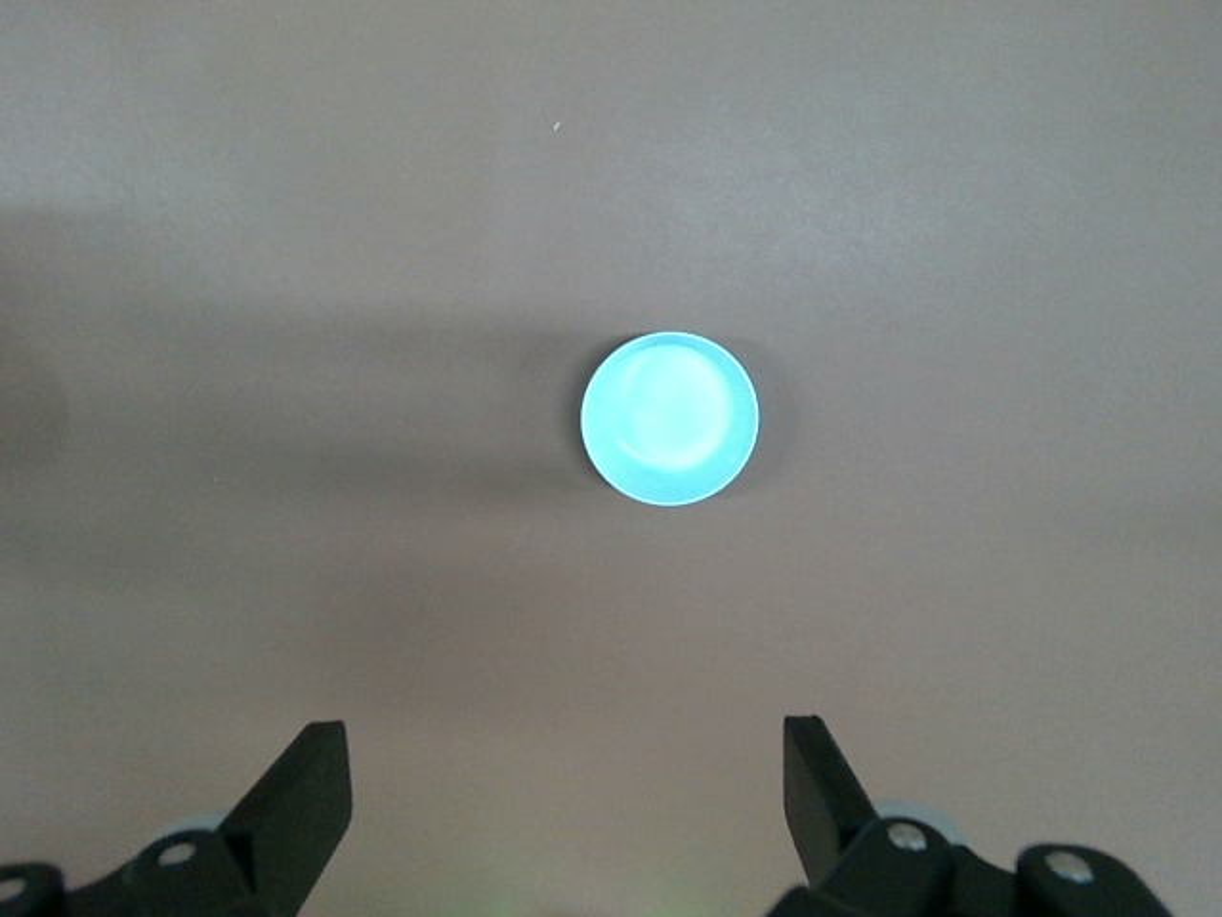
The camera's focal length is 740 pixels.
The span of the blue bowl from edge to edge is 0.12 m.
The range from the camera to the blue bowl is 0.54 m.
